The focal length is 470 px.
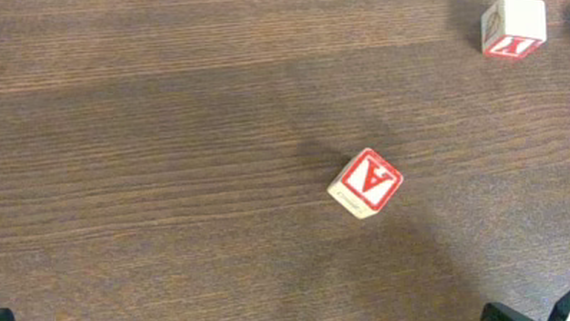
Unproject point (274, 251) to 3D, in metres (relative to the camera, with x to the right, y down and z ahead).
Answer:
(-0.007, 0.058, 0.296)

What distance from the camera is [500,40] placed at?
0.339 metres

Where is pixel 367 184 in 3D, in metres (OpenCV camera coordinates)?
(0.049, 0.014, 0.284)

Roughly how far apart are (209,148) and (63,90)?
0.344 feet

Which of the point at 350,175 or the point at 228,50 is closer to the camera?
the point at 350,175

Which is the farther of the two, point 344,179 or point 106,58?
point 106,58

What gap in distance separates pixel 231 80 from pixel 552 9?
0.260 metres

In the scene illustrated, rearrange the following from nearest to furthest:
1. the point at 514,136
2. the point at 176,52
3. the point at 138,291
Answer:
1. the point at 138,291
2. the point at 176,52
3. the point at 514,136

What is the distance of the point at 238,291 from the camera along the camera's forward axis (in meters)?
0.286

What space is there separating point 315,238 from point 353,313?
0.169 ft

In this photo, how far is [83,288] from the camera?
271 millimetres

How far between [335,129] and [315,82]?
0.037m

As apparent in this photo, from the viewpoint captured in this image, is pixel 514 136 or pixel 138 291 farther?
pixel 514 136

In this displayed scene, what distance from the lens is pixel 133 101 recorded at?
1.002 ft

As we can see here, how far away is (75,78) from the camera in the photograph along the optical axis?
30.3 cm

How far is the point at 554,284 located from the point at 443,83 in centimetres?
15.5

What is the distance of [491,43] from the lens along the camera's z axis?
34.5cm

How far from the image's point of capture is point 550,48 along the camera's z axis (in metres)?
0.369

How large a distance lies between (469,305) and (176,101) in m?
0.234

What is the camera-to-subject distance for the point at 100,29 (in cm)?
31.5

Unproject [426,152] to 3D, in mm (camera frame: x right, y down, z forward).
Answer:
(97, -5, 330)

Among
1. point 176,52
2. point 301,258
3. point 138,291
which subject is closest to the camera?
point 138,291

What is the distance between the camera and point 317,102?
32.7cm
